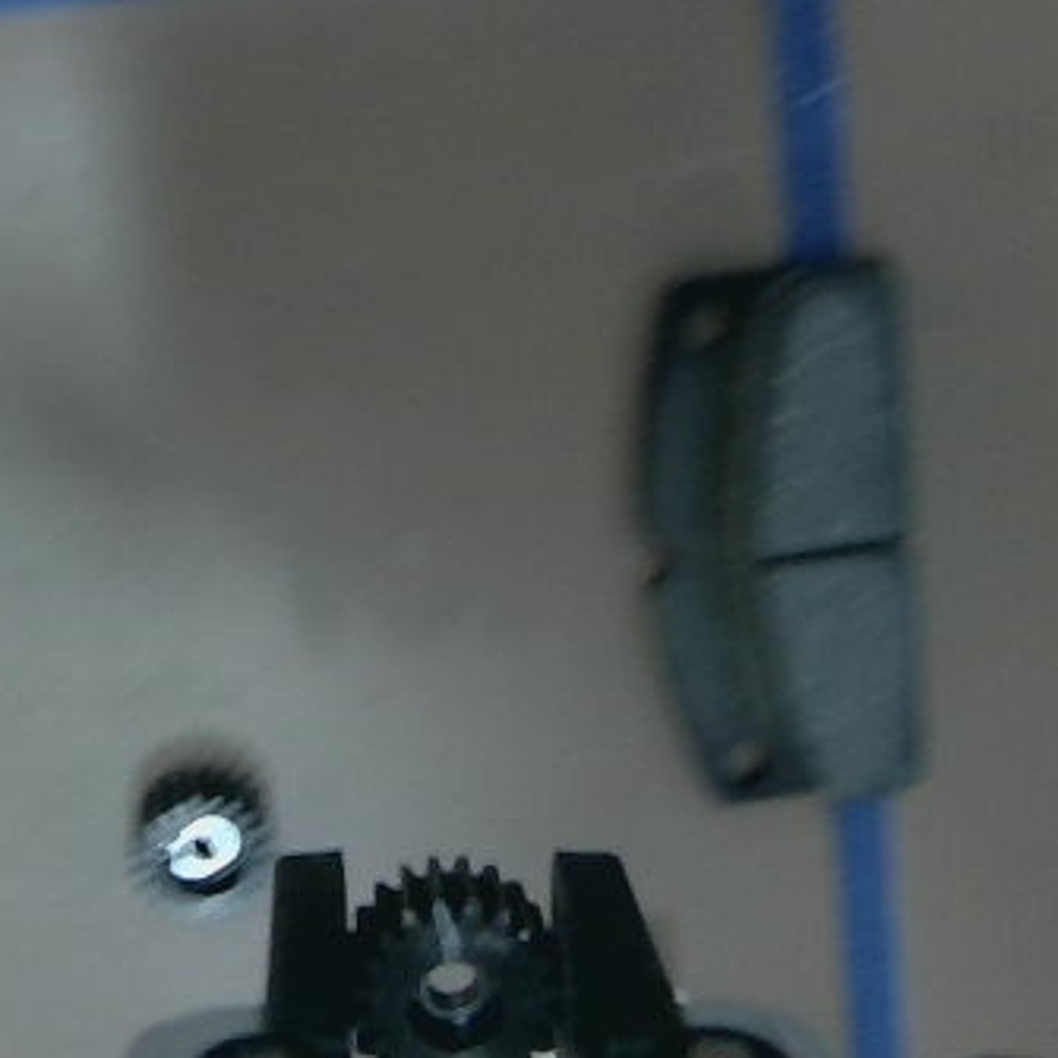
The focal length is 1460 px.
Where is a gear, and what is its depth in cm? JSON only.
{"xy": [456, 942], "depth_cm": 13.8}
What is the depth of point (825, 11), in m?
0.215
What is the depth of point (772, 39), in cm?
21.5
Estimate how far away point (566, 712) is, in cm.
23.9
